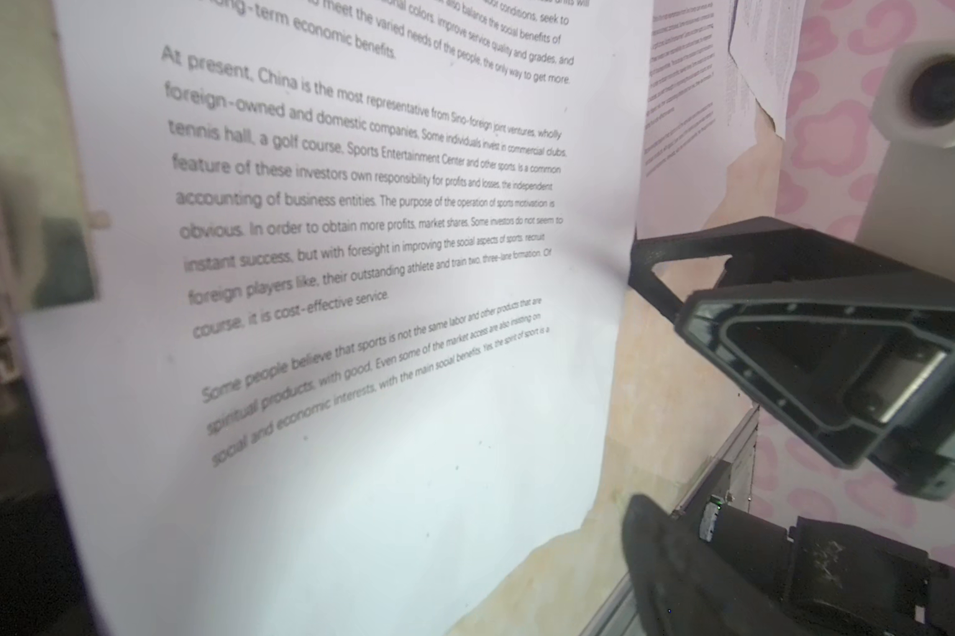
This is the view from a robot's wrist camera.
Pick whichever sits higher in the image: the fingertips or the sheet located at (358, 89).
In the image, the sheet located at (358, 89) appears higher than the fingertips.

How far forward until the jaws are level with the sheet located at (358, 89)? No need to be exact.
Estimated 6 cm.

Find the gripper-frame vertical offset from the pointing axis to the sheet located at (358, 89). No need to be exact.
It's 8 cm up in the gripper's frame.

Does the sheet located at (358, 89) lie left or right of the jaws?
Hmm, left.

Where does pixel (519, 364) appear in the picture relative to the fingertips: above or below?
In the picture, pixel (519, 364) is above the fingertips.

